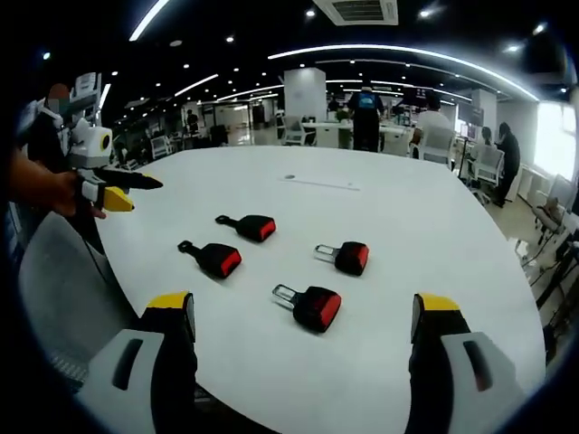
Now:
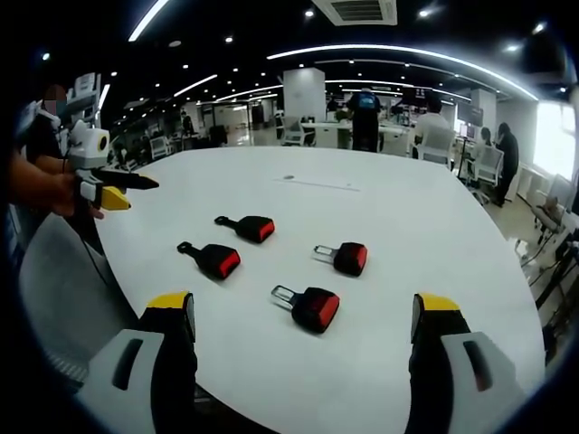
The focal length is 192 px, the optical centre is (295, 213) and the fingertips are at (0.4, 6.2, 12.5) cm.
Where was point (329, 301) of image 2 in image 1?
[331, 300]
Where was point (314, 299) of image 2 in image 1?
[315, 299]
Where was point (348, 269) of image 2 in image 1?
[350, 269]
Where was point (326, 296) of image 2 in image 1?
[327, 295]
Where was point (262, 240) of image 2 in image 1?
[263, 239]
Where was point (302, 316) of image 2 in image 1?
[303, 315]
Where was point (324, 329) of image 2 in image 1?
[325, 329]
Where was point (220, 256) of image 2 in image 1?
[221, 255]
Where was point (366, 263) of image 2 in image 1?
[368, 262]
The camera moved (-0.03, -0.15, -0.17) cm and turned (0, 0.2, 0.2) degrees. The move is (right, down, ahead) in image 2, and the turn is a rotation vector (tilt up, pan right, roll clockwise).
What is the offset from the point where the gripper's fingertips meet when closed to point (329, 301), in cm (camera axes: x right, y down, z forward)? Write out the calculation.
Same point in image 1: (331, 300)
Lens distortion: small
Without the rotation = (331, 300) rotated by (0, -0.2, -0.2) degrees = (331, 300)
Parallax in x = 331 − 329 = 2 px, too small to triangulate
Estimated depth ≈ 22.1 cm
Right of the camera ≈ 4.3 cm
Down from the camera ≈ 11.1 cm
From the fingertips = (right, down, depth) − fingertips = (4.3, 11.1, 22.1) − (0.4, 6.2, 12.5) = (3.9, 4.9, 9.6) cm
Between the fingers? no
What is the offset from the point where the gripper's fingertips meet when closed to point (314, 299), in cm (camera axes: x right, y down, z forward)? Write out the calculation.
Same point in image 1: (315, 299)
Lens distortion: small
Without the rotation = (315, 299) rotated by (0, -0.2, -0.2) degrees = (315, 299)
Parallax in x = 315 − 314 = 1 px, too small to triangulate
Estimated depth ≈ 22.4 cm
Right of the camera ≈ 2.4 cm
Down from the camera ≈ 10.9 cm
From the fingertips = (right, down, depth) − fingertips = (2.4, 10.9, 22.4) − (0.4, 6.2, 12.5) = (2.0, 4.7, 9.9) cm
Between the fingers? no
